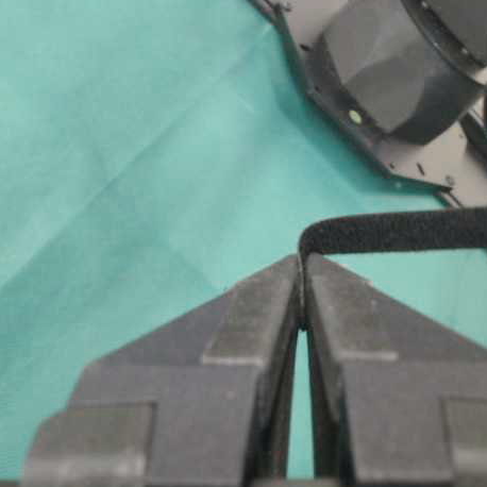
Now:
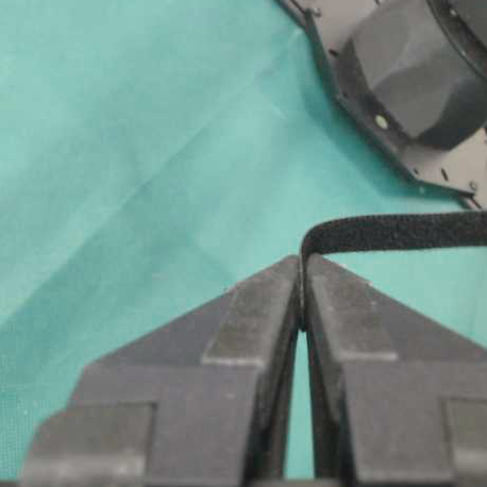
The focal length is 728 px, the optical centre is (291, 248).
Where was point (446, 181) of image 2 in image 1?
[422, 175]
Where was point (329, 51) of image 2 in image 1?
[300, 46]
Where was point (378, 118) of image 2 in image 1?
[351, 113]
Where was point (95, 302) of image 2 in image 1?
[59, 305]
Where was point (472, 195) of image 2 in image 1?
[449, 189]
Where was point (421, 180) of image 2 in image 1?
[397, 175]
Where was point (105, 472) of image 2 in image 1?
on the gripper
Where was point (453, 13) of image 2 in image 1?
[424, 4]
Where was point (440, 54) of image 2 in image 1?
[413, 46]
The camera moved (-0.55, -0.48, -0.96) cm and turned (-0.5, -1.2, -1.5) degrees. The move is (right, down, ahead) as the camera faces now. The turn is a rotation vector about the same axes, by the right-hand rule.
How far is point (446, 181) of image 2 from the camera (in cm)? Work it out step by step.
In image 1: (422, 175)
Lens distortion: small
Corrected for the turn = (422, 175) rotated by (0.5, 1.2, 1.5) degrees = (440, 172)
Parallax in y = 172 - 181 = -9 px, too small to triangulate
Estimated depth ≈ 51.1 cm
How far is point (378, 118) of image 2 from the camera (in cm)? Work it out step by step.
In image 1: (351, 113)
Lens distortion: small
Corrected for the turn = (351, 113) rotated by (0.5, 1.2, 1.5) degrees = (370, 108)
Parallax in y = 108 - 118 = -10 px
Pixels from centre = 108 - 248 = -140 px
Depth = (focal length * move down - pixels from centre * move ahead) / parallax = (728 * (-0.48) - (-140) * (-0.96)) / (-10) = (-349.44 - 134.4) / (-10) = -483.84 / (-10) = 48.4 cm
